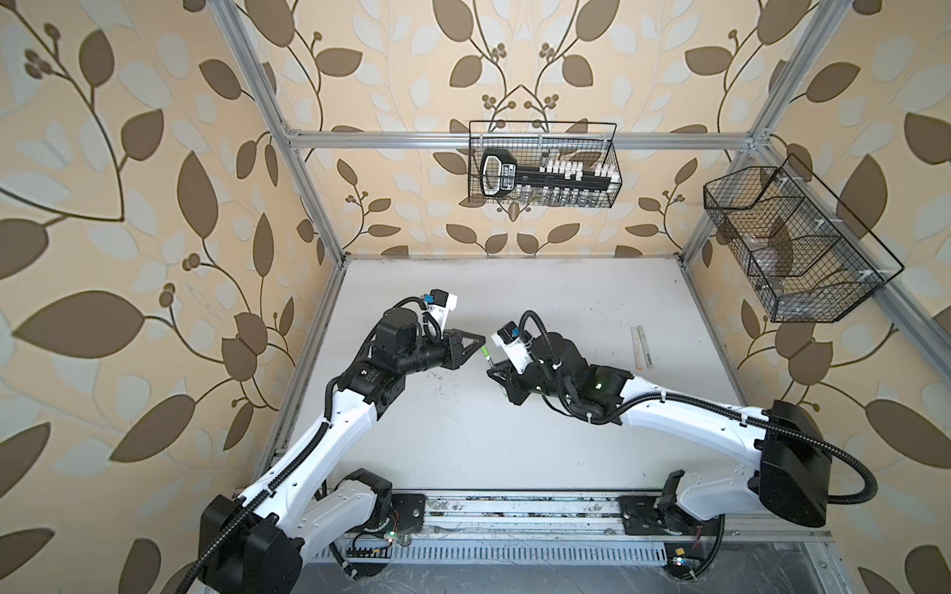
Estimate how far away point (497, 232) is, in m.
1.204
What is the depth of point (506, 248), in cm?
125.6
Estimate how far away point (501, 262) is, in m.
1.244
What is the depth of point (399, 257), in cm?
126.8
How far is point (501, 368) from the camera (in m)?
0.700
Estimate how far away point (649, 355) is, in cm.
98.4
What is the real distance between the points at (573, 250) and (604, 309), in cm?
25.7
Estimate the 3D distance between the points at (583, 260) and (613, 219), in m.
0.164
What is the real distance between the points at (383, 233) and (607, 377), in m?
0.901
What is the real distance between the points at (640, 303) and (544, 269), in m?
0.325
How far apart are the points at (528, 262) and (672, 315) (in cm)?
47.3
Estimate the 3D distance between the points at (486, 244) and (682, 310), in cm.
64.9
